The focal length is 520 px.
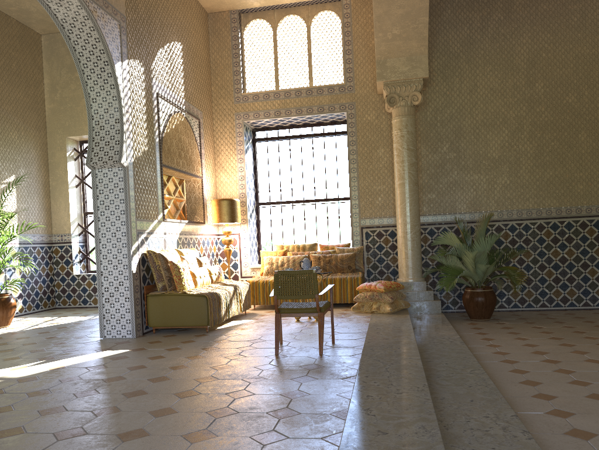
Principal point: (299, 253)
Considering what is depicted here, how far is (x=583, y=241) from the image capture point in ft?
41.7

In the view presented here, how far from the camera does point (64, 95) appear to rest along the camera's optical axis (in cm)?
1498

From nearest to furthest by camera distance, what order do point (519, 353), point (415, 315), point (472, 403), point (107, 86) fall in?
point (472, 403), point (519, 353), point (107, 86), point (415, 315)

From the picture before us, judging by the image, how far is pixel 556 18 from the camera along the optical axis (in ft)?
41.6

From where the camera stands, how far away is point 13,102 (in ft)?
45.4

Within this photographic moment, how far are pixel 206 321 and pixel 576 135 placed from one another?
994 cm

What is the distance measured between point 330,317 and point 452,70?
7.13m

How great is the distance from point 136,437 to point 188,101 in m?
9.75

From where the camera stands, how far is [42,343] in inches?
369

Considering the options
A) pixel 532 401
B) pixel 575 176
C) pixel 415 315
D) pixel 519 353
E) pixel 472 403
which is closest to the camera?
pixel 472 403

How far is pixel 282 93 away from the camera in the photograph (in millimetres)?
13875

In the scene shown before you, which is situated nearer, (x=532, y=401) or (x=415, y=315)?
(x=532, y=401)

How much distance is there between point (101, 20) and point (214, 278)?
5.43 metres

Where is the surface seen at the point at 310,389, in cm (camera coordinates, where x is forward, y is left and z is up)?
(558, -12, -146)

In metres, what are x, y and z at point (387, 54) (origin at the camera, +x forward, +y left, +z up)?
(12.23, -2.08, 4.70)

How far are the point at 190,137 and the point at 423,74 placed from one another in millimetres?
5737

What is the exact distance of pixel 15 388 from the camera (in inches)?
244

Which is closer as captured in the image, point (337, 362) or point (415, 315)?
point (337, 362)

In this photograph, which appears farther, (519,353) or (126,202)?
(126,202)

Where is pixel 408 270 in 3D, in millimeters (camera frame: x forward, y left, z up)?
(12531, -2639, -397)

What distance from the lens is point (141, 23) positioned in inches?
401

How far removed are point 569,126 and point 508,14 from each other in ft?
10.4

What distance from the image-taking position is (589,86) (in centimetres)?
1258
